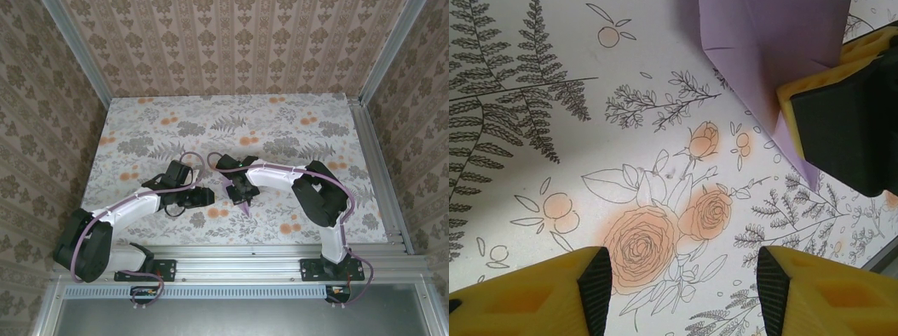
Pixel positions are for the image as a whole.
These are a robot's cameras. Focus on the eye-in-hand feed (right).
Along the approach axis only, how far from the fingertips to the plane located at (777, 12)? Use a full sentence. The forward distance from the fingertips along the approach axis to the plane located at (777, 12) is 10.0 cm.
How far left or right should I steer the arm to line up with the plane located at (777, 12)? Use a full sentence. Taken left-right from the claw, the plane located at (777, 12) is located 4.5 cm right.
